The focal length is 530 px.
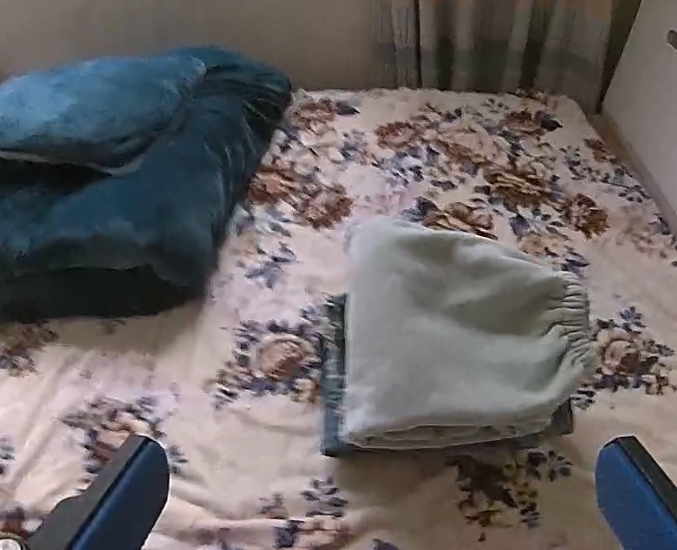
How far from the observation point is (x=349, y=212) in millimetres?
1093

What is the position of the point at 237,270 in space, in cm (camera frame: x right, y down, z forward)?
(-19.6, -0.9, 100.9)

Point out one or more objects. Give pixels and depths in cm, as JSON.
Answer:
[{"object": "folded pants", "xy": [454, 337], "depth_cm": 58.1}]

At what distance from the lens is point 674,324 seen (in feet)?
2.72

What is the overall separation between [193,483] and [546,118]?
1240 mm

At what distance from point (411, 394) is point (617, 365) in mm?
453

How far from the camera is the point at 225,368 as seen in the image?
850mm

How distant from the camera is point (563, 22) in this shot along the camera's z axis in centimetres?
136.7

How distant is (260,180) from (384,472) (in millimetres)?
739

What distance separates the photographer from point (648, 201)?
42.53 inches

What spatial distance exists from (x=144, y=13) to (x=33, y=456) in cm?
139.5

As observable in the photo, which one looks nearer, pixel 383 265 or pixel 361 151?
pixel 383 265

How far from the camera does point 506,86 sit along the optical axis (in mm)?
1540

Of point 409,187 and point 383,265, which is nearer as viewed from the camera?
point 383,265

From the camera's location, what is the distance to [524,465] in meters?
0.68

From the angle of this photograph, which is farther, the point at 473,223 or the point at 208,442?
the point at 473,223

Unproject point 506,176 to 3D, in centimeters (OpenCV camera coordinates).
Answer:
(37.8, -22.5, 114.2)

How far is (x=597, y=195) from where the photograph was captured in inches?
42.99
